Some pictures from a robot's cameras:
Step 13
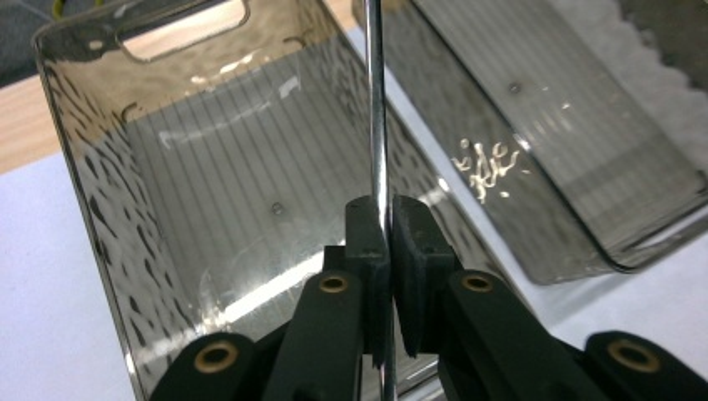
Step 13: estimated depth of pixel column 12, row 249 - 9 in.
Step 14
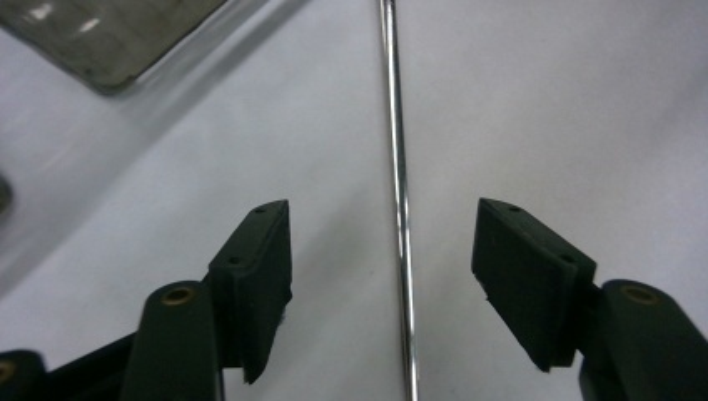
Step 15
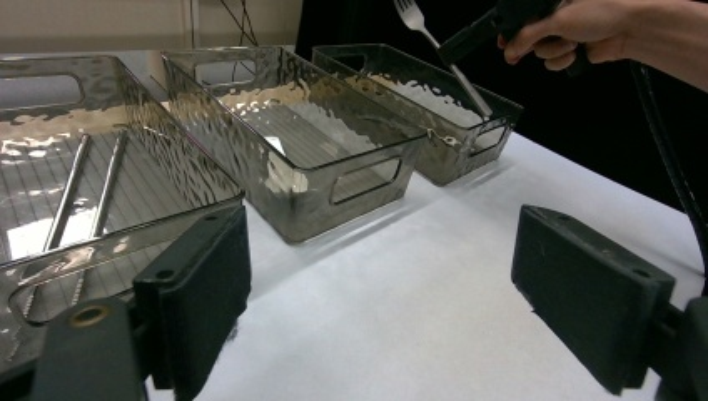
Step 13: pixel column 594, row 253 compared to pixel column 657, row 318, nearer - Pixel column 594, row 253.
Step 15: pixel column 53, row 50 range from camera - 48 in.
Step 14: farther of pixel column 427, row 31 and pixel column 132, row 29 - Pixel column 427, row 31.
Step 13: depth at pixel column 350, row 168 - 10 in.
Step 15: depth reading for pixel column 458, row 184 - 17 in.
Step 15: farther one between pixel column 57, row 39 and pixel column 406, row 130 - Pixel column 57, row 39.
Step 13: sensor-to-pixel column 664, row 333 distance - 9 in.
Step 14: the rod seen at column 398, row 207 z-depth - 6 in.
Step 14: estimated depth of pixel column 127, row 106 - 6 in.
